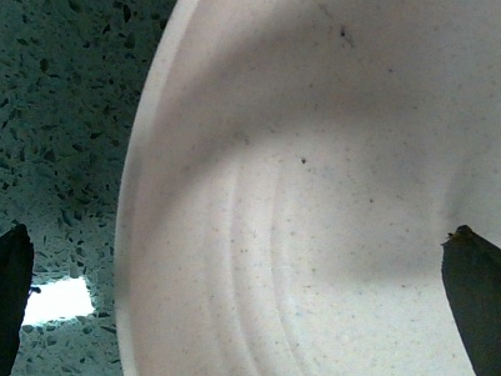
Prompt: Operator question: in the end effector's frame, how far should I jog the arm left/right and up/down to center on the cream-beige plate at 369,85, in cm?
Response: right: 2.8 centimetres; up: 2.7 centimetres

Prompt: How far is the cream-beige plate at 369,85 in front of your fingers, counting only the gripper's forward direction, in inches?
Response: 0.7 inches

